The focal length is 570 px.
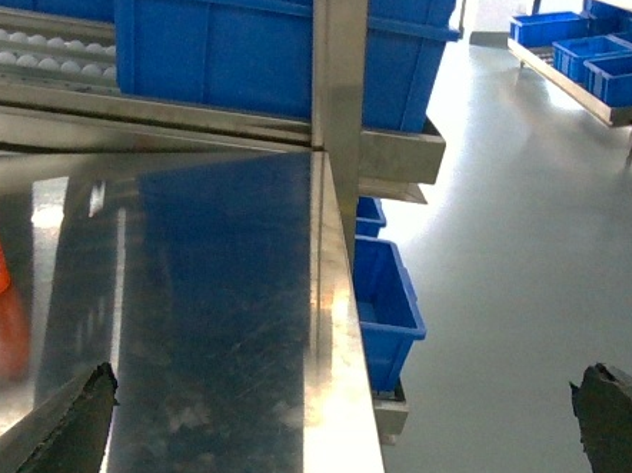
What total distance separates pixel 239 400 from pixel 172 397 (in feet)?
0.144

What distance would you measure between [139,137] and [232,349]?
1.469ft

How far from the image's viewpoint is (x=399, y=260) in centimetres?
132.8

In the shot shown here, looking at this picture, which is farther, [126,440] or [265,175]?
[265,175]

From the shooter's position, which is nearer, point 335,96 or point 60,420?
point 60,420

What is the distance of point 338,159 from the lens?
2.544 ft

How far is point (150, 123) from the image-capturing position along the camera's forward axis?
79.0 cm

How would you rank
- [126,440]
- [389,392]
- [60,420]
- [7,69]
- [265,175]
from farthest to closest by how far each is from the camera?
[389,392] > [7,69] > [265,175] > [126,440] > [60,420]

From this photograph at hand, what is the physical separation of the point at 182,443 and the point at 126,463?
0.033m

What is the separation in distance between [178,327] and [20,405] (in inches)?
4.72

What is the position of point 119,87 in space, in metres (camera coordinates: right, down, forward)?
(-0.304, -0.230, 0.872)

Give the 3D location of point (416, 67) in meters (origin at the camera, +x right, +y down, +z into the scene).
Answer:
(0.139, -0.235, 0.806)

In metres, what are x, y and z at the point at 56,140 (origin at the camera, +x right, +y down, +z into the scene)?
(-0.352, -0.130, 0.757)

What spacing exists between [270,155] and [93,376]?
26.77 inches

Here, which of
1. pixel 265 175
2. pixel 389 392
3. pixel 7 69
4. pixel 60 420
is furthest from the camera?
pixel 389 392

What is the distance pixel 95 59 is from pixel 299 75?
1.493 feet

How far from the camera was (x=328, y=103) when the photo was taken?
0.735m

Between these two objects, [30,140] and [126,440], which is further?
[30,140]

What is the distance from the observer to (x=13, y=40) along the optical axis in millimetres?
1048

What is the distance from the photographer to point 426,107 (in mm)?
828

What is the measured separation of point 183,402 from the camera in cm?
36.4

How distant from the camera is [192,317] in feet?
1.452

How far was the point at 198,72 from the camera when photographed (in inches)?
31.88
